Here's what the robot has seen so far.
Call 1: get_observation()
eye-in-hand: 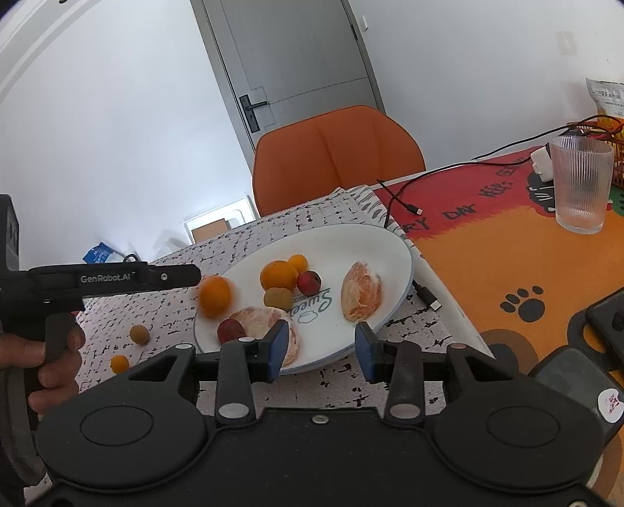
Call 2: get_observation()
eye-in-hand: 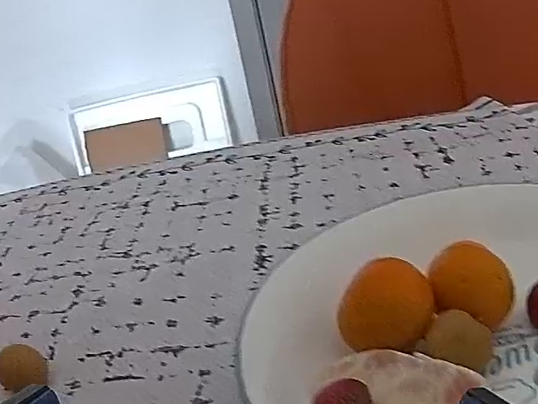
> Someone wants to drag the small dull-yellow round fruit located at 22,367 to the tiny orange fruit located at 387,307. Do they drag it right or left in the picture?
right
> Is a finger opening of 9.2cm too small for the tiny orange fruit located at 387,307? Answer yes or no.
no
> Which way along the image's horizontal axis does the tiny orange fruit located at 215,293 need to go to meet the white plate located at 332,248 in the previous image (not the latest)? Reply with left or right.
right
